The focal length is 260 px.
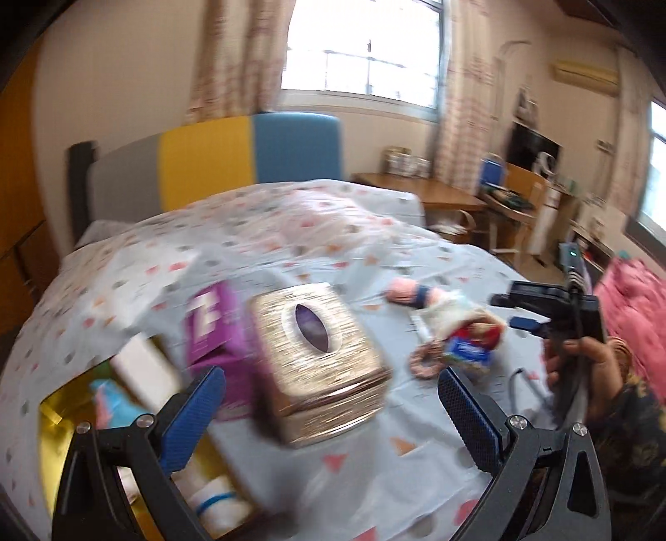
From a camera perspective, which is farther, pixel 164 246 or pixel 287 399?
pixel 164 246

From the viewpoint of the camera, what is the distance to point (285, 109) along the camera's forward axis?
103.5 cm

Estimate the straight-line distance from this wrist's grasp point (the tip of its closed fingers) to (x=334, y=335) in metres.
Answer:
0.132

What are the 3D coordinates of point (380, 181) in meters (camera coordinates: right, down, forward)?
(0.251, -0.551, 1.195)

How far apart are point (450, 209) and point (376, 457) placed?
105.5 cm

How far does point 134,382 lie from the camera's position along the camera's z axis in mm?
240

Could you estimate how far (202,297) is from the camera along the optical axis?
24.8cm

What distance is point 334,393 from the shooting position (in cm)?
21.1

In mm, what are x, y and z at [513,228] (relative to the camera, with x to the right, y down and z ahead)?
(1464, -499, 1623)

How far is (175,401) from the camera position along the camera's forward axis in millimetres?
73

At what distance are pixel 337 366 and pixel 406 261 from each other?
428mm

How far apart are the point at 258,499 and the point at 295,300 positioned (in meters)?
0.235

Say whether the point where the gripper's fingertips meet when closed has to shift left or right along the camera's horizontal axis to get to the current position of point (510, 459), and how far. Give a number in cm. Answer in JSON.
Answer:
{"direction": "right", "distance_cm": 5.0}

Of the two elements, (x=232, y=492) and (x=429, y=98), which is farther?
(x=429, y=98)

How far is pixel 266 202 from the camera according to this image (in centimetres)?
79.8

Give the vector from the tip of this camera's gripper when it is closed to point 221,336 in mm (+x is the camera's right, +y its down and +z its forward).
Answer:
(-94, 4, 73)

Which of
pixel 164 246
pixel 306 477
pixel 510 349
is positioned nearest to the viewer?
pixel 306 477

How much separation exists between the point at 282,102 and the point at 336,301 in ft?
3.977

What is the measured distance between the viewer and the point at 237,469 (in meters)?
0.216

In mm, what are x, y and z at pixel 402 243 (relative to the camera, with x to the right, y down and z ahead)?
(194, -127, 668)

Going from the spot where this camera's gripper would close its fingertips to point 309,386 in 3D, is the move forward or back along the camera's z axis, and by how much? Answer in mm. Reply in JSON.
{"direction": "forward", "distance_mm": 81}

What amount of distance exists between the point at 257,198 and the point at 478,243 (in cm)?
170.7

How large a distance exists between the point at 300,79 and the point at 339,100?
0.250 meters

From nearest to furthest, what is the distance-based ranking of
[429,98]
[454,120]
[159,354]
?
[159,354] < [454,120] < [429,98]

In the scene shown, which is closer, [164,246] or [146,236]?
[164,246]

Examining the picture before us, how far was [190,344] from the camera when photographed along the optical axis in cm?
20.9

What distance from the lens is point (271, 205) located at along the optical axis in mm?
776
